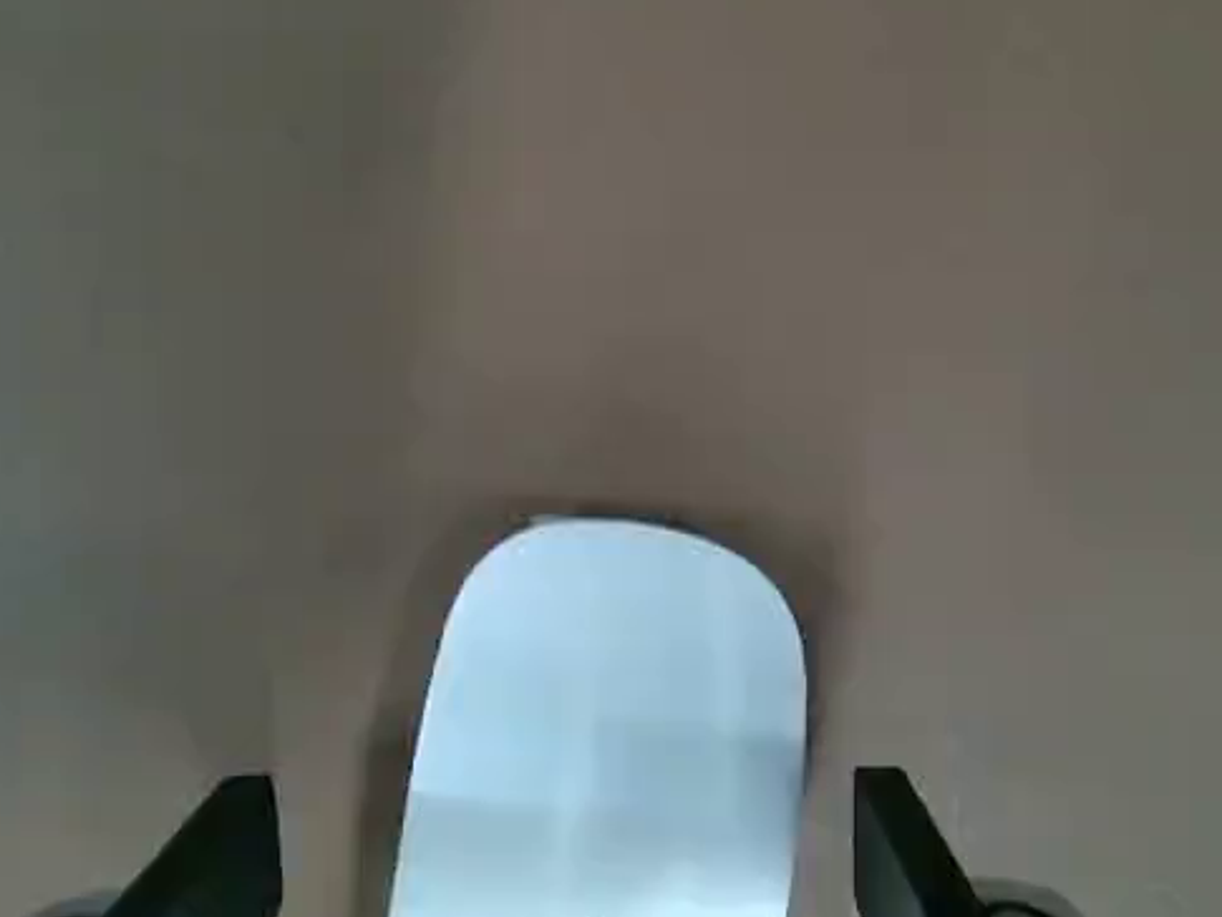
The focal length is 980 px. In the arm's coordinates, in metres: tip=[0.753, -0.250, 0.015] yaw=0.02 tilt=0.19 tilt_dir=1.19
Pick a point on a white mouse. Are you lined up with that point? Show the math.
White mouse: at (603, 749)
Going straight down, the gripper lands at: (574, 779)
Gap right in the image: about 0.004 m
Gap up in the image: about 0.008 m
Image right, in the arm's axes = (cos(yaw), sin(yaw)) = (cos(0.02), sin(0.02)) = (1.000, 0.020)
Image up, in the arm's axes = (-sin(yaw), cos(yaw)) = (-0.020, 1.000)
Move = gap right * image right + gap up * image up = 0.004 * (1.000, 0.020) + 0.008 * (-0.020, 1.000) = (0.004, 0.008) m
Target = tip + move = (0.753, -0.250) + (0.004, 0.008) = (0.757, -0.242) m
Distance to move = sqrt(0.004^2 + 0.008^2) = 0.009 m
Lined up (within 0.02 m)? 0.009 < 0.02, so yes
